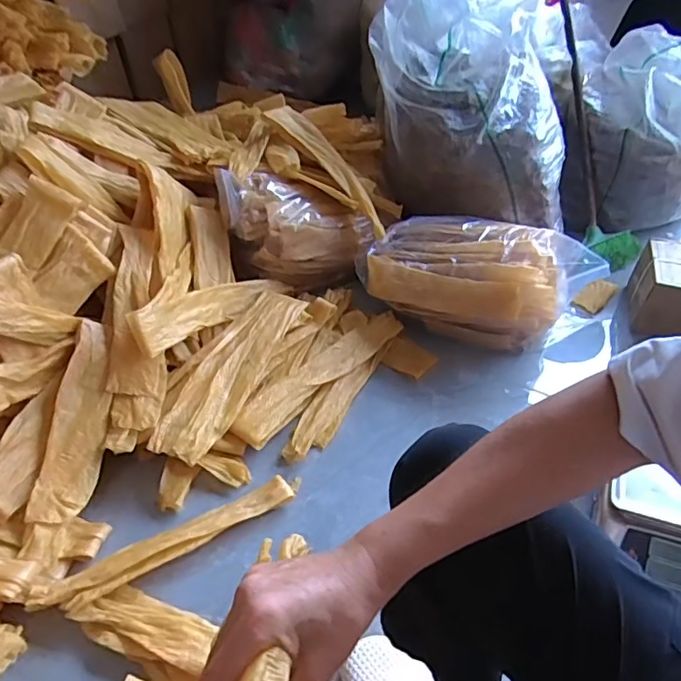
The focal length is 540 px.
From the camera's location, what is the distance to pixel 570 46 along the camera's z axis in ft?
4.240

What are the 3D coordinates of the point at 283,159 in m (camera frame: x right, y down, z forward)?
(-0.110, -0.365, 1.125)

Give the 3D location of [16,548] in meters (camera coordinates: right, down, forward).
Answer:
(-0.445, 0.290, 0.797)

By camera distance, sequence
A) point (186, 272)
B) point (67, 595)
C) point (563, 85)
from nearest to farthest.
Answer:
1. point (67, 595)
2. point (186, 272)
3. point (563, 85)

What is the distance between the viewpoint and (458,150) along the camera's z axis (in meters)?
1.079

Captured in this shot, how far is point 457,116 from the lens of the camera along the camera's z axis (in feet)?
3.560

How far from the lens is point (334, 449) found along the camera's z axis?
93.0cm

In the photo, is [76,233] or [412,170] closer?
[76,233]

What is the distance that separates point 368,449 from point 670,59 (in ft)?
3.512

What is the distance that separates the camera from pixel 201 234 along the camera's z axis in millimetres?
1076

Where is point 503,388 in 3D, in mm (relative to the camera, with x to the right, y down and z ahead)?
(318, 92, 1015)

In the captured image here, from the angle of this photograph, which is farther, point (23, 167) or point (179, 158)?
point (179, 158)

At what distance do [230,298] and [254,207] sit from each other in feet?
0.603

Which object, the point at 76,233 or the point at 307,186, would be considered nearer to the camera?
the point at 76,233

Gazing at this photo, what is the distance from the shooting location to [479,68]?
43.99 inches

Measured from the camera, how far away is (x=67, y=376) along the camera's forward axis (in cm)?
89.0

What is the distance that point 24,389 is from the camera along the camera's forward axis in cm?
86.0

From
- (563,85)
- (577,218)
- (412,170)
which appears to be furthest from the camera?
(577,218)

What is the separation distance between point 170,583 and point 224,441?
21.7cm

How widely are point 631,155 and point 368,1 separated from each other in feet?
2.952

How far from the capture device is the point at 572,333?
43.11 inches

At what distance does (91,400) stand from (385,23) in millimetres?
943

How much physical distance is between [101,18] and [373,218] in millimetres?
1131
